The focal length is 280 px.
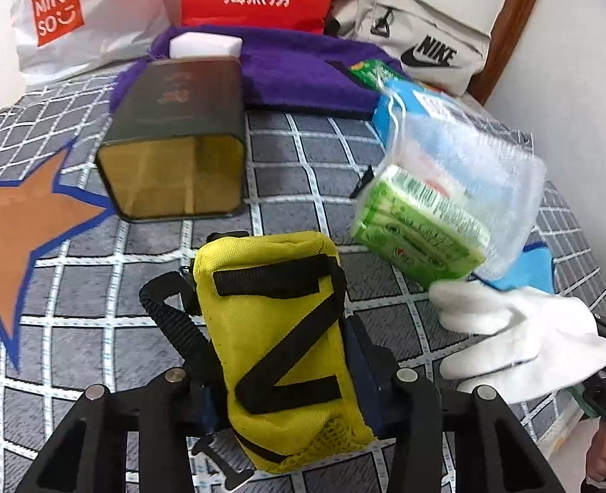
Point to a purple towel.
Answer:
[294,76]

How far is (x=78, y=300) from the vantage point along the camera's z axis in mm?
115

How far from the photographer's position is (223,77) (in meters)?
0.152

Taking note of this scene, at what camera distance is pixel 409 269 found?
0.550 ft

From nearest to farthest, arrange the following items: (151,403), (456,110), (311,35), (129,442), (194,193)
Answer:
(151,403), (129,442), (194,193), (456,110), (311,35)

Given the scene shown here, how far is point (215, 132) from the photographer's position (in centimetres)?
11.7

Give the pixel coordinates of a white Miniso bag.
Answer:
[67,12]

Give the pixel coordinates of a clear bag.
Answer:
(422,226)

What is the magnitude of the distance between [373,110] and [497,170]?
0.561ft

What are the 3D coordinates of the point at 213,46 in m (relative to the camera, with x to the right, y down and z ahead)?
(-0.102, -0.237, 0.254)

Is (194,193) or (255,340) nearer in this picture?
(255,340)

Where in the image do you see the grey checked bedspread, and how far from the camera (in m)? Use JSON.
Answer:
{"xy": [67, 326], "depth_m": 0.105}

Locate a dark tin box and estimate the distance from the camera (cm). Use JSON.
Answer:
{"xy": [176, 140], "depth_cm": 11.4}

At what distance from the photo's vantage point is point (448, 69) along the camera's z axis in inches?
15.68

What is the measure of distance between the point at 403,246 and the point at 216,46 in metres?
0.300

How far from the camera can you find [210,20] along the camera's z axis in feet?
0.986

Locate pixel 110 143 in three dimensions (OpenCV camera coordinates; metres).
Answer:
(-0.091, -0.050, 0.104)

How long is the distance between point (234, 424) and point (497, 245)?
0.522 feet

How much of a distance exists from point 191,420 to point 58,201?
18.4 cm

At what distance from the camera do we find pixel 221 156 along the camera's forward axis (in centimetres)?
12.8

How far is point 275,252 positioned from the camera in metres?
0.115

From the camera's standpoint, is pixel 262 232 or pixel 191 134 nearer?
pixel 191 134
